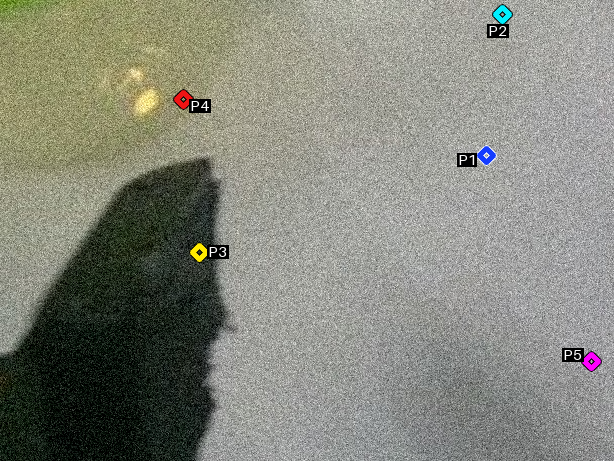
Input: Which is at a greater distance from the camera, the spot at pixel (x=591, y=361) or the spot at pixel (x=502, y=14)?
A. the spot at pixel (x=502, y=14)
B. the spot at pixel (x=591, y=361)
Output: A
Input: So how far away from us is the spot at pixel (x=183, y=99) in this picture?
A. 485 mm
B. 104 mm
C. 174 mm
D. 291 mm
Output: C
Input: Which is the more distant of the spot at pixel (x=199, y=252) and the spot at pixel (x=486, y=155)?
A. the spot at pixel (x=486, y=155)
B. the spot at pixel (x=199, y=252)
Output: A
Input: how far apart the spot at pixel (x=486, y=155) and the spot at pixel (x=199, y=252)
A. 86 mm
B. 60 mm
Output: A
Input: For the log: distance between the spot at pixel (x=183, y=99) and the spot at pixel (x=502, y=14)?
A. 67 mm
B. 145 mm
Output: A
